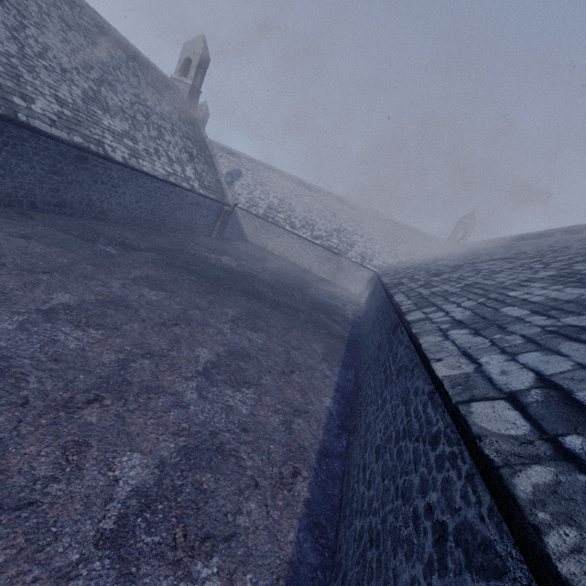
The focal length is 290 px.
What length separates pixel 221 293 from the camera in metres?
11.6

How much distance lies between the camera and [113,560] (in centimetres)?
282

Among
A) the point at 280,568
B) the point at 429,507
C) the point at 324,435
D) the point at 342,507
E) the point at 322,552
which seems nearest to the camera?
the point at 429,507

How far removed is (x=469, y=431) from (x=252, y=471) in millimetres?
3543

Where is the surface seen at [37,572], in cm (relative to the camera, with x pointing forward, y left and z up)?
(254, 221, -242)

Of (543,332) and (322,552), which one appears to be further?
(322,552)

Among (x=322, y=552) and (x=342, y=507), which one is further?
(x=342, y=507)

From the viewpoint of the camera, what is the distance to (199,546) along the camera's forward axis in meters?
3.24

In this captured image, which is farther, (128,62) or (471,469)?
(128,62)

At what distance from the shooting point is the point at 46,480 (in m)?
3.19

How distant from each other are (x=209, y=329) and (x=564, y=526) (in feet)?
25.8

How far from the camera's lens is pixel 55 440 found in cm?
362

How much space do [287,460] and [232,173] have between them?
35.8 m

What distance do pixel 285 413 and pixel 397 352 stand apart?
2.64 metres

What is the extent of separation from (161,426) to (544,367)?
482 centimetres

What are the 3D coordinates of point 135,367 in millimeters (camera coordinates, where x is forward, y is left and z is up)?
(5461, 2944, -1391)

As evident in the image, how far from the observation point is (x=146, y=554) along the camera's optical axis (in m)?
2.97

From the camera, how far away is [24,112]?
9.46m

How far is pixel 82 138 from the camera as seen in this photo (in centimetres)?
1138

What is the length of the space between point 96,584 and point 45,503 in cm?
98

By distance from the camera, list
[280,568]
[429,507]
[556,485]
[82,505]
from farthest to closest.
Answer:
[280,568]
[82,505]
[429,507]
[556,485]

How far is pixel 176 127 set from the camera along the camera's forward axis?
19078mm

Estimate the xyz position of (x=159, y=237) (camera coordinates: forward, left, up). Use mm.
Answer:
(15703, 7140, 2969)
